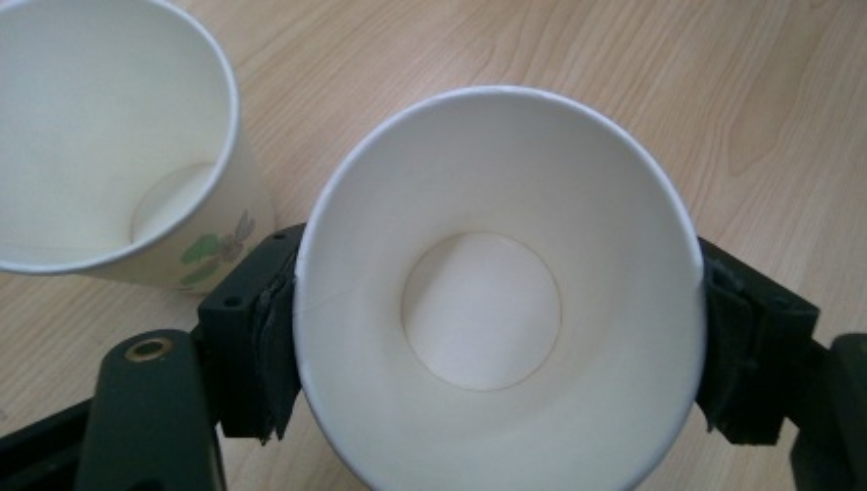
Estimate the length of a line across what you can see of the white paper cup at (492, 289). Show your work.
Actual size: about 7.2 cm
Edge pixels: (297, 289), (700, 289)
Size in pixels = 700 - 297 = 403 px
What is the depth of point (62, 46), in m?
0.116
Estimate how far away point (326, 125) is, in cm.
19.4
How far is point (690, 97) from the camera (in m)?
0.219
